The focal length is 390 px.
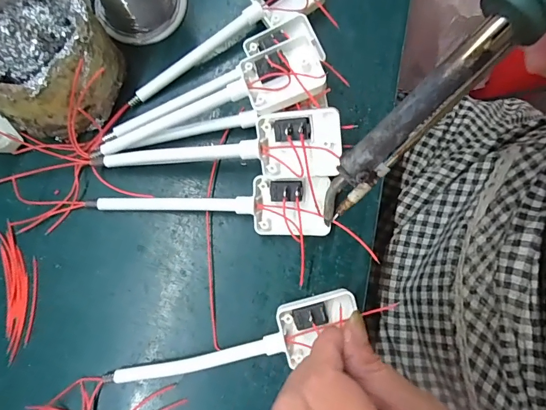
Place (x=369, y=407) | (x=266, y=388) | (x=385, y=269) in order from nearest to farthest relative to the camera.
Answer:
(x=369, y=407) → (x=266, y=388) → (x=385, y=269)

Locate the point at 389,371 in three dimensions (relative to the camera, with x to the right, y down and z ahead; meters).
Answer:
(0.056, 0.080, 0.188)

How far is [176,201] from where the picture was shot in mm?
252

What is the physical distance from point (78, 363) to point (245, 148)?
0.561 ft

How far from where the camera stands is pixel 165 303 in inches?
9.82

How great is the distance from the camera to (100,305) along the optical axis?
0.826 ft

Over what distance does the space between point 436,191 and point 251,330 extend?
215 mm

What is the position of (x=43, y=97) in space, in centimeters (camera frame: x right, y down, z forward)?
(-13.3, -6.2, 22.5)

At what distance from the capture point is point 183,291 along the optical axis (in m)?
0.250

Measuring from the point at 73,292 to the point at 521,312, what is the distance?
29.3cm

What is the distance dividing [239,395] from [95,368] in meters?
0.092

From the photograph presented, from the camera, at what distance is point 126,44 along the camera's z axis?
283 mm

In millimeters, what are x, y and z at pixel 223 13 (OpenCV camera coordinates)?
(-37, -142, 289)

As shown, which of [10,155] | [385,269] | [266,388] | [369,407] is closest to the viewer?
[369,407]

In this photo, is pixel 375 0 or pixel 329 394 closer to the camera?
pixel 329 394

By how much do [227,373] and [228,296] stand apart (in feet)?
0.152

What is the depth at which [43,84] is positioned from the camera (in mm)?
216

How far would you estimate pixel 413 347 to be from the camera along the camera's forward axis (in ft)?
1.041

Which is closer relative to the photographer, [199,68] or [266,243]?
[266,243]

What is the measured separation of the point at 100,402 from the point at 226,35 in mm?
252

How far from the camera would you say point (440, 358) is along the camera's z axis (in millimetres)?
289

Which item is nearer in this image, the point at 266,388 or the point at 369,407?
the point at 369,407

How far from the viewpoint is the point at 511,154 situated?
1.019ft
